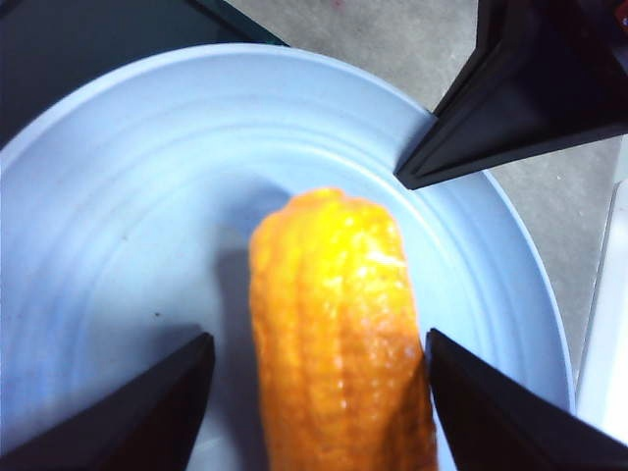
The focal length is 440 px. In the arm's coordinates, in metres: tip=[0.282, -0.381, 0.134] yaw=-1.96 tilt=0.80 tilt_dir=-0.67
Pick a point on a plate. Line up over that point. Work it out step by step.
Plate: pixel (140, 185)
Spot straight below the gripper: (325, 343)
Offset right in the picture ~ -0.056 m
Offset up in the picture ~ 0.049 m
Picture right, in the arm's axes = (cos(yaw), sin(yaw)) = (cos(-1.96), sin(-1.96)) = (-0.379, -0.925)
Picture up, in the arm's axes = (-sin(yaw), cos(yaw)) = (0.925, -0.379)
Move = offset right * picture right + offset up * picture up = -0.056 * (-0.379, -0.925) + 0.049 * (0.925, -0.379) = (0.067, 0.033) m
Target = tip + move = (0.282, -0.381) + (0.067, 0.033) = (0.349, -0.348) m
Length of the move = sqrt(0.067**2 + 0.033**2) = 0.075 m
Lined up before the move (within 0.02 m)? 0.075 >= 0.02, so no
